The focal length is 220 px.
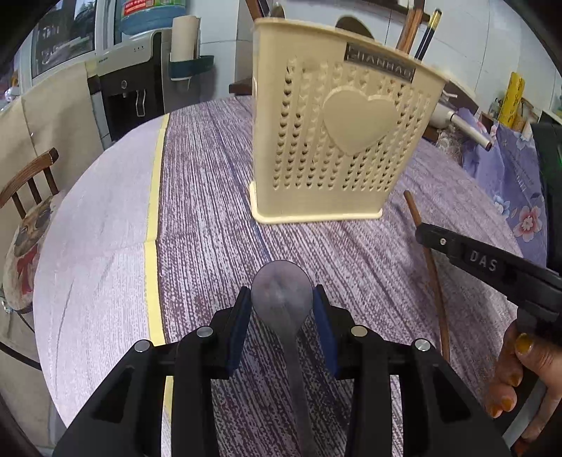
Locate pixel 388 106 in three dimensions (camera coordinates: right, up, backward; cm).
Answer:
(7.0, 8.6, -11.1)

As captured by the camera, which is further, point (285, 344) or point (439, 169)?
point (439, 169)

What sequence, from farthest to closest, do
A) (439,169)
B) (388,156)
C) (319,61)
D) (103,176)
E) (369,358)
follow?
(439,169) → (103,176) → (388,156) → (319,61) → (369,358)

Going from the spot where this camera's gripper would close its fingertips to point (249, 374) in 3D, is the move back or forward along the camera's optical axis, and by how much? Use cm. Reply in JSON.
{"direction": "back", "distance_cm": 2.4}

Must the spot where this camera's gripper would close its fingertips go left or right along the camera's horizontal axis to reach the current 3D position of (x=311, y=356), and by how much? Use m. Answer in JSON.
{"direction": "right", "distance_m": 0.019}

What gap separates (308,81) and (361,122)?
1.80 inches

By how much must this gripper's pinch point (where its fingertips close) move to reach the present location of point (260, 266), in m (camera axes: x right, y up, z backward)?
(-0.016, 0.013, -0.026)

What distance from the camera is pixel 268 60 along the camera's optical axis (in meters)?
0.09

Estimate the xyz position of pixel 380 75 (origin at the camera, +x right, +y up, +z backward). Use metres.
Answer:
(0.060, 0.098, -0.094)

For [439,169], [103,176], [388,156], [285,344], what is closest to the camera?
[285,344]

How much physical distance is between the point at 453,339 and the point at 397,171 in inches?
6.12

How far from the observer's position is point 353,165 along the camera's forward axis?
0.15m

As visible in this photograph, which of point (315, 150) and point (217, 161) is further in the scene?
point (217, 161)

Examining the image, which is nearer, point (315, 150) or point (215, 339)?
point (215, 339)

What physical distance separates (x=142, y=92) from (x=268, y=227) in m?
0.72

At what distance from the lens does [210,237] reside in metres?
0.17

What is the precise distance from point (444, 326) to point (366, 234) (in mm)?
111

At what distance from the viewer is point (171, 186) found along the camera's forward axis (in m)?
0.21

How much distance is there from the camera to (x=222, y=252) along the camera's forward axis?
0.526 feet

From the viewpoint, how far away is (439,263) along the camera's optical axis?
0.17 meters

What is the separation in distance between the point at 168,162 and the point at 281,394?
267 mm

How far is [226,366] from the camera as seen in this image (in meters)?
0.07

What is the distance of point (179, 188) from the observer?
204mm

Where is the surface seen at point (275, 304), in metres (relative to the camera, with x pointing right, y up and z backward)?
(-0.004, -0.039, -0.117)

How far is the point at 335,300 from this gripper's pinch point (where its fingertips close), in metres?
0.04

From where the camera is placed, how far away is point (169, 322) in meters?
0.12

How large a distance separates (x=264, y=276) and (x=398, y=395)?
123 millimetres
